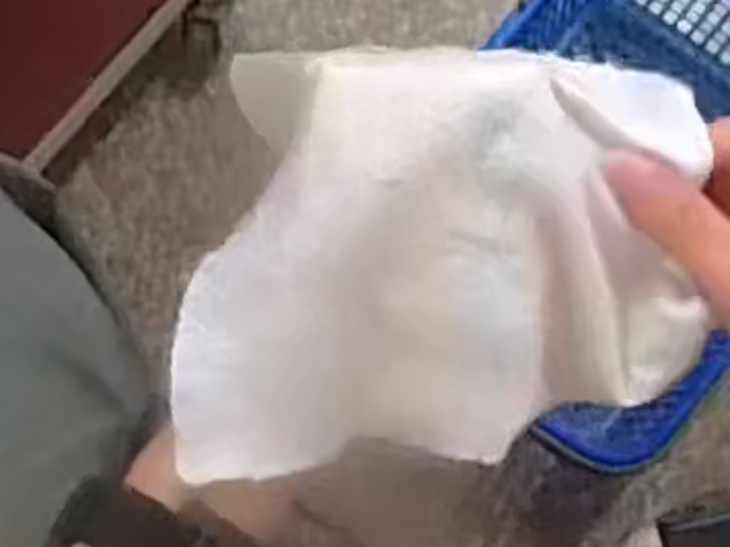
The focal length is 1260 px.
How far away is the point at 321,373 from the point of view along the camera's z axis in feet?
1.26

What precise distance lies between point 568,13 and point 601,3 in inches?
1.33

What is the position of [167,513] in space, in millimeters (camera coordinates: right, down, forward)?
(-59, 72, 373)

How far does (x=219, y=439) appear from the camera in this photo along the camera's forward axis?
0.38m

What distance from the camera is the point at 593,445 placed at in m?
0.90

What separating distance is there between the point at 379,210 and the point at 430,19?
0.64 metres

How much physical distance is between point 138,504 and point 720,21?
0.69 metres

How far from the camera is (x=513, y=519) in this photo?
0.90m

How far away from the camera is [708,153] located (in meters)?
0.40

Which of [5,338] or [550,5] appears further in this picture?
[550,5]

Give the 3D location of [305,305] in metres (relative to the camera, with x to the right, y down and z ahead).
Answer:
(-0.018, 0.010, 0.376)

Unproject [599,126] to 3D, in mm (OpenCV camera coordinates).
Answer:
(71, -45, 392)

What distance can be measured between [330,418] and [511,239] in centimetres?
7.8

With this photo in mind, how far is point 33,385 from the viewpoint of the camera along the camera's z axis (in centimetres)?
43.0

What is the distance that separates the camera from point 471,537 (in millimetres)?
894

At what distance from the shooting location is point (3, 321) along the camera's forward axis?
0.43 m

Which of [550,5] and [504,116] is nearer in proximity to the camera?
[504,116]

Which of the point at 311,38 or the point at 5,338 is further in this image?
the point at 311,38

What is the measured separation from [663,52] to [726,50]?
45 mm

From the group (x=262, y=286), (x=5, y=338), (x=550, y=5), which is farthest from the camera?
(x=550, y=5)

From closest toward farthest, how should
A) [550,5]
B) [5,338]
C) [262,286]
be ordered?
[262,286], [5,338], [550,5]

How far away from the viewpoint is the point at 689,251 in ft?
1.27

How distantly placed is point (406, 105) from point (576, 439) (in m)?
0.56
